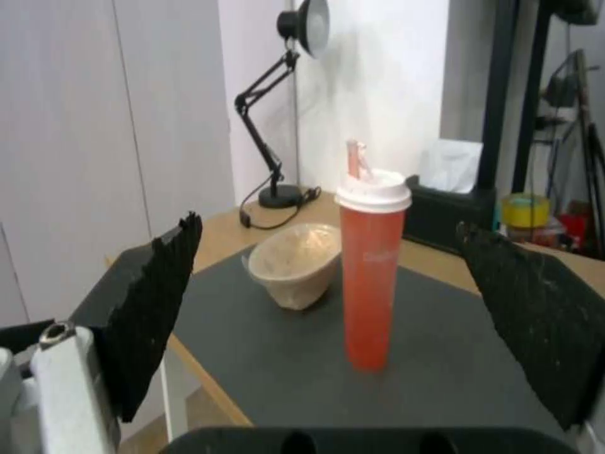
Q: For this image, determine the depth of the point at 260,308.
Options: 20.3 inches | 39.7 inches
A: 20.3 inches
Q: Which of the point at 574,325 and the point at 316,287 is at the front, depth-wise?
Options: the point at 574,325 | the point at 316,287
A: the point at 574,325
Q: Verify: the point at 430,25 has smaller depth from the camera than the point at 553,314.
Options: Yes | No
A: No
